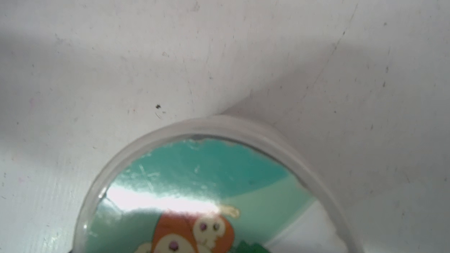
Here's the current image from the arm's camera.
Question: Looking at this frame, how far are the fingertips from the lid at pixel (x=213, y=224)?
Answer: 37 millimetres.

